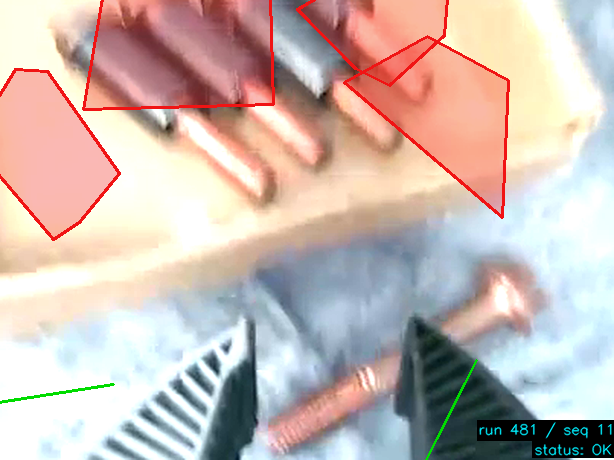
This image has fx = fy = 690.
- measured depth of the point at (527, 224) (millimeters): 182
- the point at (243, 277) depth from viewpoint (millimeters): 181
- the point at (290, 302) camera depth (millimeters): 179
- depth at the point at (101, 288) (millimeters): 157
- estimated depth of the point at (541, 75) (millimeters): 162
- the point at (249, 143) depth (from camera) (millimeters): 194
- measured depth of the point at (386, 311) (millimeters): 176
